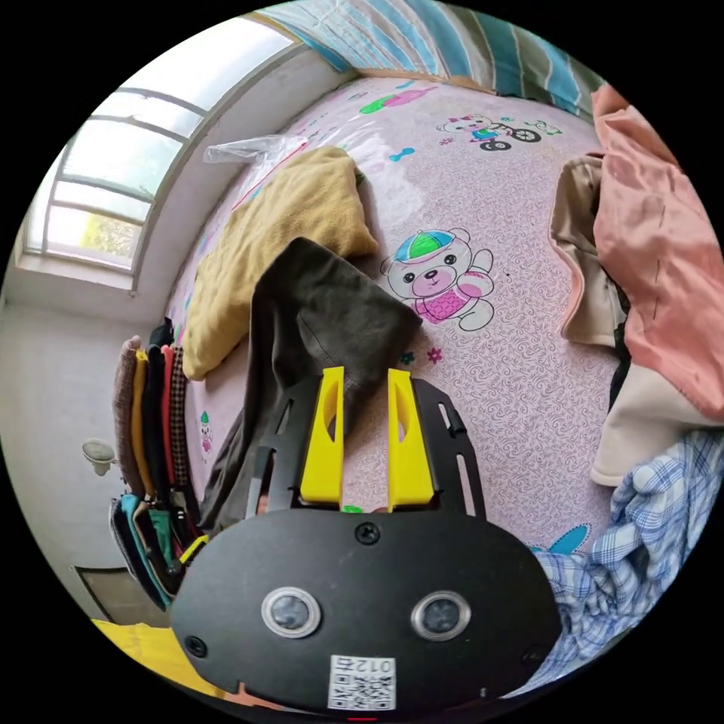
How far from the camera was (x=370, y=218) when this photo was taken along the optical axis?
31.9cm

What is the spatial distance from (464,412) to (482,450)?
1.90 inches

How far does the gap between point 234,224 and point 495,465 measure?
769mm

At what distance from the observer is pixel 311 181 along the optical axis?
291 millimetres

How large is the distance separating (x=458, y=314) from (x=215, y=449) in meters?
0.74

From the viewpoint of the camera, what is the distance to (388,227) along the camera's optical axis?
29.9 centimetres

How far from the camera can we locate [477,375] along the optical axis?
21.7 cm

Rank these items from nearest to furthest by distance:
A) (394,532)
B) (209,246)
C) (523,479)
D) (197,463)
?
(394,532) → (523,479) → (197,463) → (209,246)

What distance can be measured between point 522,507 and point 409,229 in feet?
1.31

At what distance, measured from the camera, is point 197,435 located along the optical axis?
65.6 cm

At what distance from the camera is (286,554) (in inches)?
1.51

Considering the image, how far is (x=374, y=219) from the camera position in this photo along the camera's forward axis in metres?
0.32

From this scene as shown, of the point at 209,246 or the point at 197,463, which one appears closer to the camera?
the point at 197,463

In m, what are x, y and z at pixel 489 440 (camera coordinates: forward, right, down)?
(0.202, 0.139, 0.078)

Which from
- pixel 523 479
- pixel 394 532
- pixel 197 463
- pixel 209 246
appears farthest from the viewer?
pixel 209 246

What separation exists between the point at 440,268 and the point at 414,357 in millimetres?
124

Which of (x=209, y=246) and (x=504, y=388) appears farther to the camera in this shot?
(x=209, y=246)

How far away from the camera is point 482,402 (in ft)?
0.69

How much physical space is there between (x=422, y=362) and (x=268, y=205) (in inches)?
18.15

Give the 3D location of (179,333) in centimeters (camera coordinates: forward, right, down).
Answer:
(105.0, -118.4, -22.8)

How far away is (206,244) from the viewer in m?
1.03

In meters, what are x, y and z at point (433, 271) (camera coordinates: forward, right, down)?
(0.255, 0.093, -0.128)

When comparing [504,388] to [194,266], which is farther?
[194,266]
